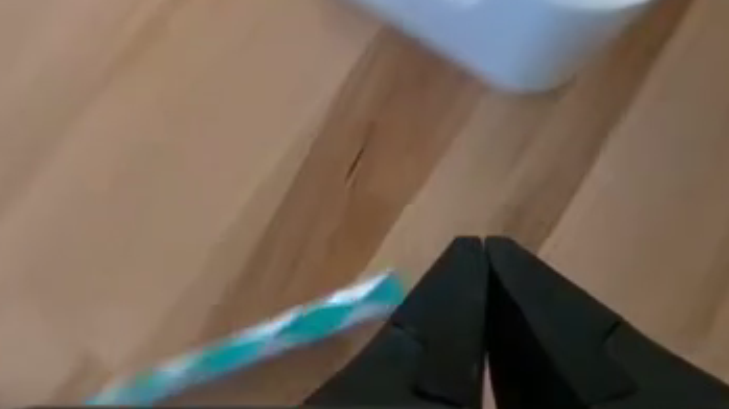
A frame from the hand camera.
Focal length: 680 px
Find the depth of pixel (230,88).
roughly 235 mm

how far away is pixel (143,105) from the point near (253,349)
roughly 92 mm

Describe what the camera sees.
A blurry close-up looks down at a wooden surface, with a teal and white patterned stick-like object at the lower left beside the black gripper fingers. Part of a smooth white object shows at the top edge.

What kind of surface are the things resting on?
They are on a light brown wooden surface with visible grain.

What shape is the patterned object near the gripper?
Long, thin and straight

